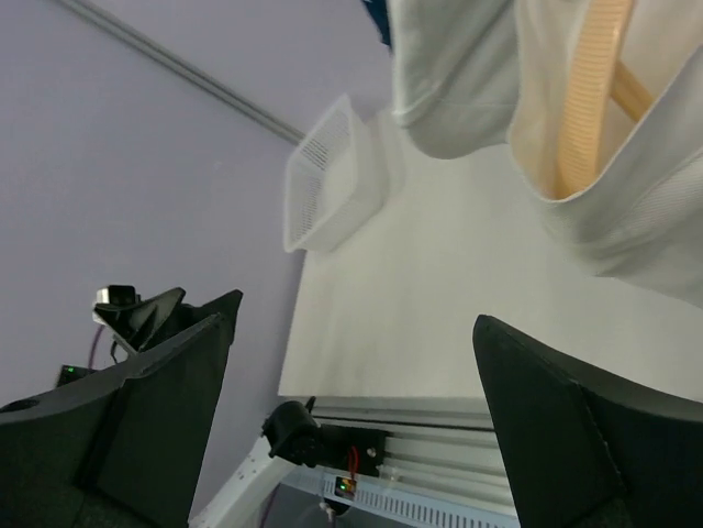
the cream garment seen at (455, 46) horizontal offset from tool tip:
right by 6 cm
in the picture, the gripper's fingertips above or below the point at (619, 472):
above
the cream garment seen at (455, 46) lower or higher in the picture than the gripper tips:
higher
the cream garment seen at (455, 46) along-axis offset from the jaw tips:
16 cm
